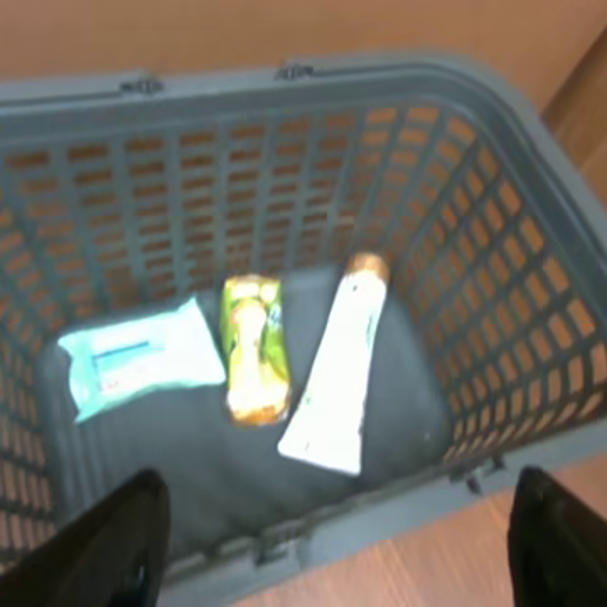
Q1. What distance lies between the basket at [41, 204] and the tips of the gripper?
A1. Around 0.358 meters.

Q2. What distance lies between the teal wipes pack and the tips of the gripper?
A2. Around 0.421 meters.

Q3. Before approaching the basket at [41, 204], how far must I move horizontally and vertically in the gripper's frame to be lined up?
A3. Left 0.198 meters / down 0.031 meters.

